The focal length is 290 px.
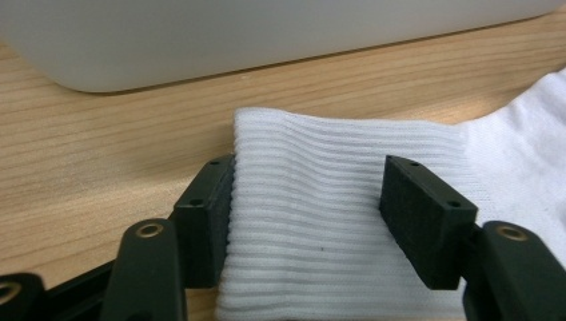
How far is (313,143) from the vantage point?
0.15 metres

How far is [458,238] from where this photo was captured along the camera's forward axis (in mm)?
77

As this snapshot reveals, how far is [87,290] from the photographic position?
0.220 ft

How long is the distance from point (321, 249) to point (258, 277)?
29mm

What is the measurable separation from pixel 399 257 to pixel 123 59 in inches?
6.04

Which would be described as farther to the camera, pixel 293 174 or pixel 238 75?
pixel 238 75

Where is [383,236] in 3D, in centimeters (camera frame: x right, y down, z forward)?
(4.3, 3.2, 12.3)

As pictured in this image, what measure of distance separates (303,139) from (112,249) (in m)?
0.10

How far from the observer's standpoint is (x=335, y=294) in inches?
3.93

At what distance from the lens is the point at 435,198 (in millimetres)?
80

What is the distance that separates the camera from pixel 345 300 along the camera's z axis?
0.327ft

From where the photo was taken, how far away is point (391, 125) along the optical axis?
0.17 meters

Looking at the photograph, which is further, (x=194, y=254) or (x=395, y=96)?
(x=395, y=96)

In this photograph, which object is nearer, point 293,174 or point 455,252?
point 455,252

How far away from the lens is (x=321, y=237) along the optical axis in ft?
0.38

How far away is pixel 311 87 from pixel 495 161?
119mm

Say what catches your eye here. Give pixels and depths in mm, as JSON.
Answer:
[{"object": "ribbed cuff", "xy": [314, 166], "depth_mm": 139}]

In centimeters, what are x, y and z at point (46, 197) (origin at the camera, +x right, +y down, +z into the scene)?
(-10.5, 1.6, 12.8)
